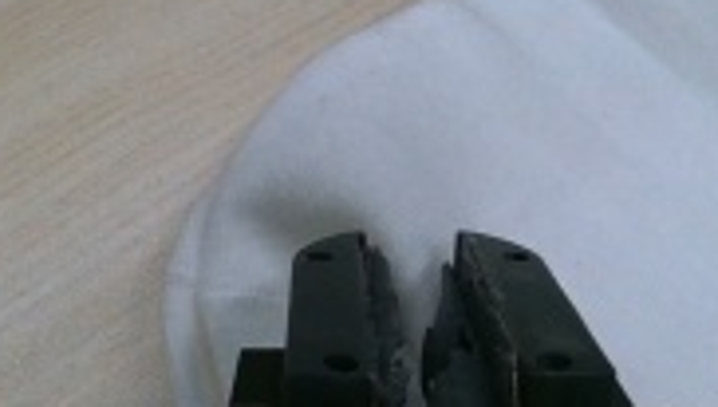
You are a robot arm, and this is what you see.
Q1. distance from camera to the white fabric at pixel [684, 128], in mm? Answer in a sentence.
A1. Relative to the camera, the white fabric at pixel [684, 128] sits at a depth of 135 mm.

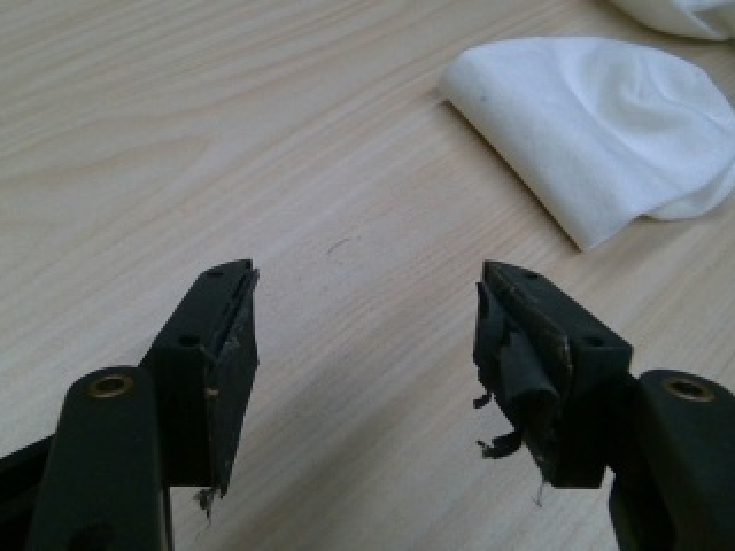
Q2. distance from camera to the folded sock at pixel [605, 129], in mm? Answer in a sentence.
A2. Relative to the camera, the folded sock at pixel [605, 129] sits at a depth of 180 mm.

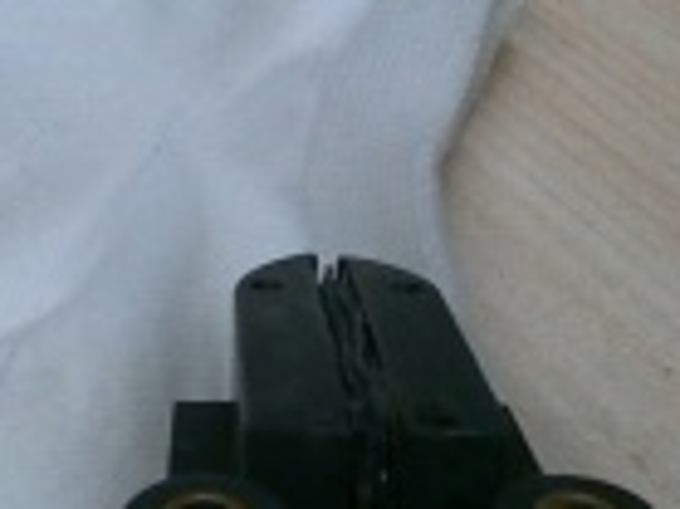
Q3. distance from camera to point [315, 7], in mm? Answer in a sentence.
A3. Relative to the camera, point [315, 7] sits at a depth of 117 mm.

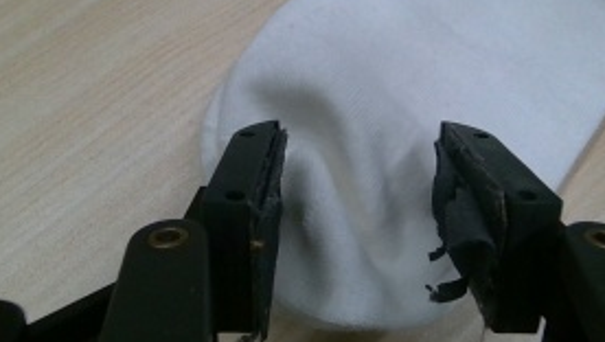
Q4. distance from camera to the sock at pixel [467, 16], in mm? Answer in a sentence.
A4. Relative to the camera, the sock at pixel [467, 16] sits at a depth of 127 mm.

